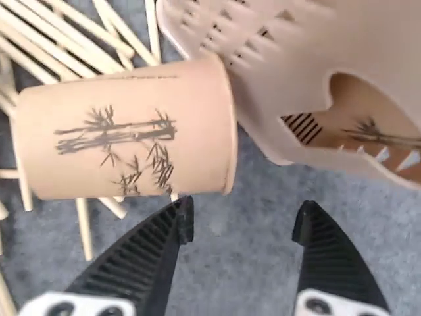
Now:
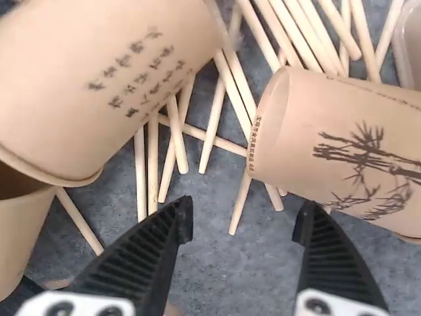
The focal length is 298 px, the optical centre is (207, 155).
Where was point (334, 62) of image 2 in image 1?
[115, 66]
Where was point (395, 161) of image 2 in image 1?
[133, 129]
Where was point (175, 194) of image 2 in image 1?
[15, 241]
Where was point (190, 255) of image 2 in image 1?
hidden
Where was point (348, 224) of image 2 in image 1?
[204, 206]
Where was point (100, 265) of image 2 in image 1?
on the gripper
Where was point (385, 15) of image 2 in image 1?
[146, 14]
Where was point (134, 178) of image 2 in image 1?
out of view
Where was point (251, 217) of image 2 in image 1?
[106, 235]
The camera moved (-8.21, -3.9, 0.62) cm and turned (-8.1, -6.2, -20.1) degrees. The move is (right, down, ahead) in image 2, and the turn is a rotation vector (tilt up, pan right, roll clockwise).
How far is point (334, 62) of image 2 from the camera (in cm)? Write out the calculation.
Same point in image 1: (115, 66)
Lens distortion: small
With the camera's turn undone = (115, 66) rotated by (8.1, 6.2, 20.1) degrees = (189, -1)
Disparity in x = 189 − 334 = -145 px
Pixels from centre = 189 − 207 = -18 px
Depth = (focal length × move right − pixels from centre × move ahead) ÷ disparity = (298 × (-8.21) − (-18) × 0.62) ÷ (-145) = (-2446.58 − (-11.16)) ÷ (-145) = -2435.42 ÷ (-145) = 16.8 cm
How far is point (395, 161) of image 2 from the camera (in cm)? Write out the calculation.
Same point in image 1: (133, 129)
Lens distortion: small
With the camera's turn undone = (133, 129) rotated by (8.1, 6.2, 20.1) degrees = (185, 69)
Disparity in x = 185 − 395 = -210 px
Pixels from centre = 185 − 207 = -22 px
Depth = (focal length × move right − pixels from centre × move ahead) ÷ disparity = (298 × (-8.21) − (-22) × 0.62) ÷ (-210) = (-2446.58 − (-13.64)) ÷ (-210) = -2432.94 ÷ (-210) = 11.6 cm
